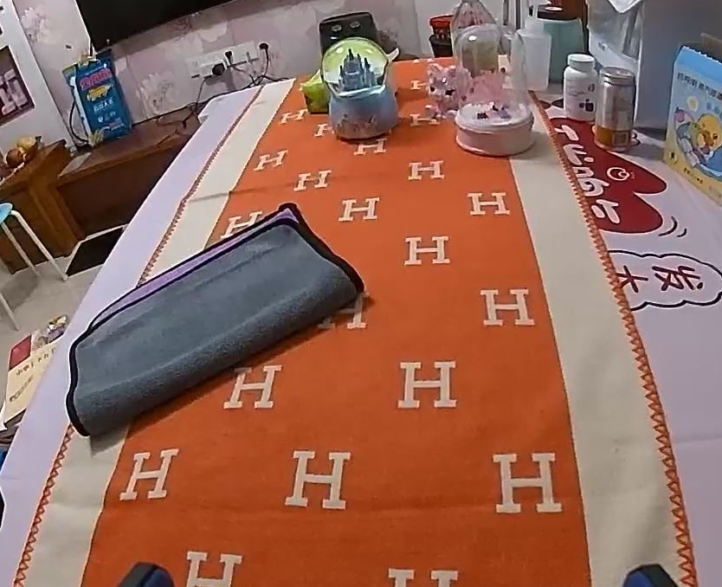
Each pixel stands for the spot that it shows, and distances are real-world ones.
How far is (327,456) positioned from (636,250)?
0.372 m

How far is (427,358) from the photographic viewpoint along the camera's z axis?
431mm

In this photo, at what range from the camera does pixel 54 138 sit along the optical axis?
241.1 centimetres

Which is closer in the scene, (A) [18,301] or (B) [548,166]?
(B) [548,166]

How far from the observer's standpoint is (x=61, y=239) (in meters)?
2.348

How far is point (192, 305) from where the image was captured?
538 millimetres

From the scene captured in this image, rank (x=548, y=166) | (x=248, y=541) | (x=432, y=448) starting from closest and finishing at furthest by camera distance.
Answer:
(x=248, y=541), (x=432, y=448), (x=548, y=166)

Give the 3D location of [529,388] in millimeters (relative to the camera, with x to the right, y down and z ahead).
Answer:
(130, 71, 391)

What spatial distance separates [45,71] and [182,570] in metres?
2.801

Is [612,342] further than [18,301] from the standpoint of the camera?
No

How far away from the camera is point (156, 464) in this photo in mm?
403

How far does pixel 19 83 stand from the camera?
86.88 inches

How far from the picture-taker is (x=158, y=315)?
540 millimetres

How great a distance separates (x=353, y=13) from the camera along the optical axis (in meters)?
2.111

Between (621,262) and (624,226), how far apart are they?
2.67 inches

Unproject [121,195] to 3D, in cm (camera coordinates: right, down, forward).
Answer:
(-114.2, -52.0, 235.3)

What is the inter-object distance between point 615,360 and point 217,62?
239.7 cm

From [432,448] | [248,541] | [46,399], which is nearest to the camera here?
[248,541]

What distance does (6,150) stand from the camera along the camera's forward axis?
7.921ft

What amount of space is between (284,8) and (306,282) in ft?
6.846

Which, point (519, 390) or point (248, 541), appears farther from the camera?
point (519, 390)

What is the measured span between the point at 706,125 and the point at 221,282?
592mm

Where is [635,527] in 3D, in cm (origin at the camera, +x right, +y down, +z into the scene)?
(18.1, 14.6, 28.7)
